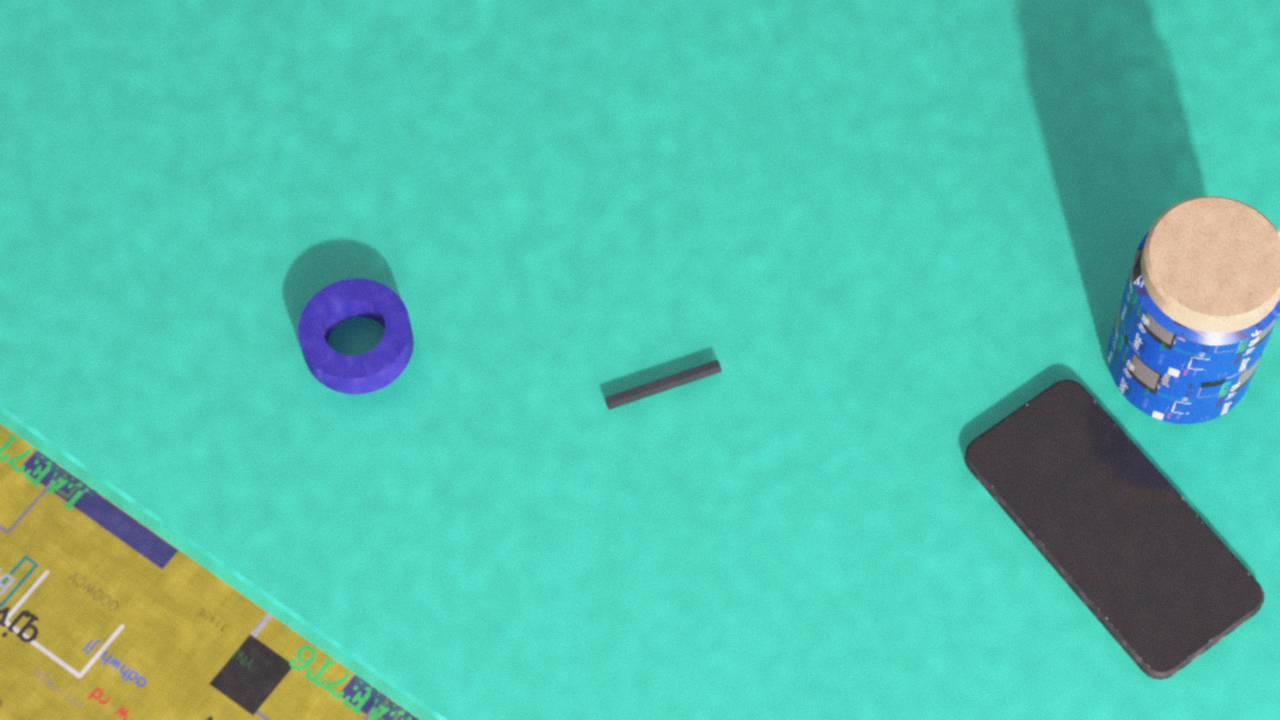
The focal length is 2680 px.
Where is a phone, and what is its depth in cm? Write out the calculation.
Position in the image: (1114, 529)
Endpoints: (1015, 411), (1214, 643)
Size in pixels = sqrt((1214 - 1015)^2 + (643 - 411)^2) = 306 px
Real size: about 15.3 cm
Distance = focal length * real size / size in pixels = 2680 * 15.3 / 306 = 134.0 cm
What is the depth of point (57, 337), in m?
1.395
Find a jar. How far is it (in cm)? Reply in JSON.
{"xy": [1197, 310], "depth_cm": 125.8}
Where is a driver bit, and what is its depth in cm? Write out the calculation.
Position in the image: (663, 384)
Endpoints: (606, 404), (720, 365)
Size in pixels = sqrt((720 - 606)^2 + (404 - 365)^2) = 120 px
Real size: about 6.2 cm
Distance = focal length * real size / size in pixels = 2680 * 6.2 / 120 = 138.5 cm
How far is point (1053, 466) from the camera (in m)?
1.342
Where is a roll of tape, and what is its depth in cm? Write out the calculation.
Position in the image: (341, 309)
Endpoints: (342, 280), (370, 392)
Size in pixels = sqrt((370 - 342)^2 + (392 - 280)^2) = 115 px
Real size: about 6.1 cm
Distance = focal length * real size / size in pixels = 2680 * 6.1 / 115 = 142.2 cm
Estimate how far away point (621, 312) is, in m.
1.394
